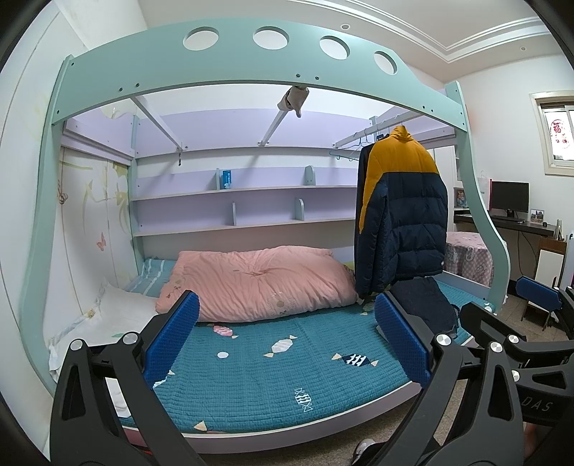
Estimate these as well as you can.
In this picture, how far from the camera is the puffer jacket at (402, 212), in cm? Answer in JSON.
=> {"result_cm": 170.6}
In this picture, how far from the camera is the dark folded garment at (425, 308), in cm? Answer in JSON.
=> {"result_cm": 129.9}
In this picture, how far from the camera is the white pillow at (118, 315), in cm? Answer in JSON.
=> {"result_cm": 114.6}
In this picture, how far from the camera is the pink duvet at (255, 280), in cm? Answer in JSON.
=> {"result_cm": 179.3}
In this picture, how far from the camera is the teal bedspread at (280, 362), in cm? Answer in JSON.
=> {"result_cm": 112.9}
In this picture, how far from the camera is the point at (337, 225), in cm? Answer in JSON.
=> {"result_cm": 298.1}
